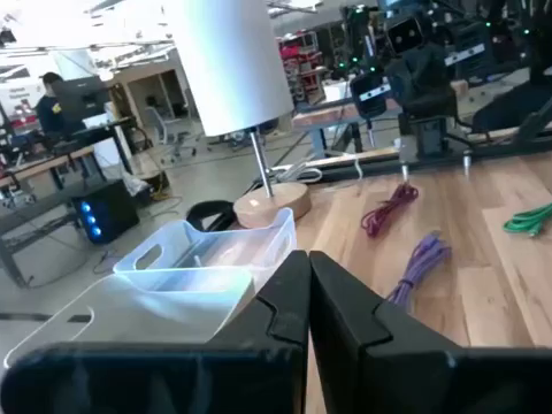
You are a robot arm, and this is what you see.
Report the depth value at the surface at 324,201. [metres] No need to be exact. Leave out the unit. 0.7
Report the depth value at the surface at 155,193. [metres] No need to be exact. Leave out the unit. 4.8
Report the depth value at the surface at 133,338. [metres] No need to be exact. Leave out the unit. 0.4
